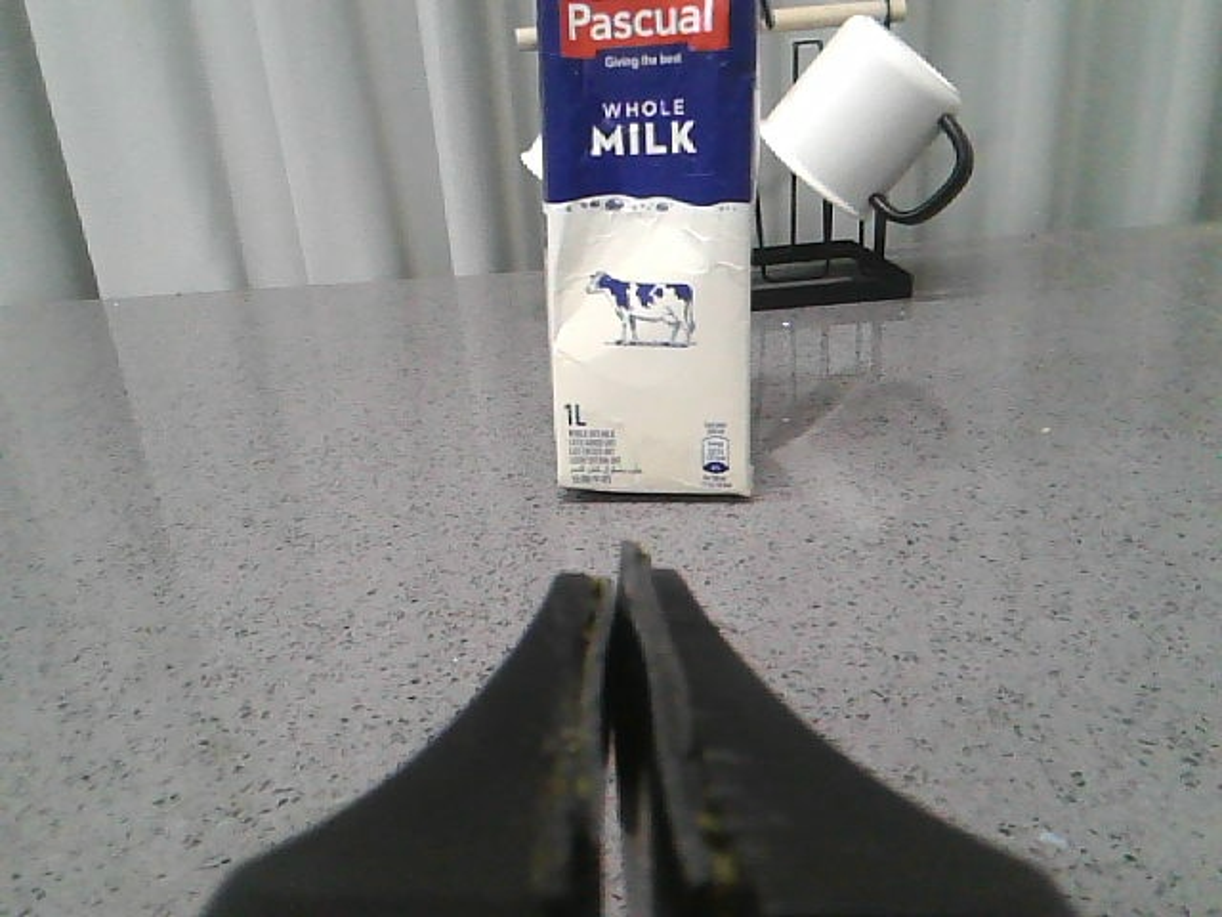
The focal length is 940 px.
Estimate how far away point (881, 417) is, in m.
0.427
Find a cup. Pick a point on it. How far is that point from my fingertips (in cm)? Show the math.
Where the fingertips would meet: at (608, 688), depth ≈ 11.6 cm
Cup: at (867, 106), depth ≈ 53.4 cm
Ahead = object depth − fingertip depth = 53.4 − 11.6 = 41.8 cm
Right of the fingertips ≈ 14.4 cm
Down from the fingertips ≈ -21.0 cm
Total distance = √(ahead² + right² + down²) = √(41.8² + 14.4² + (-21.0)²) = 48.9 cm
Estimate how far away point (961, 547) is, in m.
0.315
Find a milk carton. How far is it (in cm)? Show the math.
Position in the image: (646, 81)
Edge pixels: (547, 247), (749, 247)
Size in pixels = 749 − 547 = 202 px
Physical size ≈ 7.0 cm
Distance from the camera = focal length × physical size / size in pixels = 940 × 7.0 / 202 = 32.6 cm
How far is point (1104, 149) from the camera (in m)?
0.758
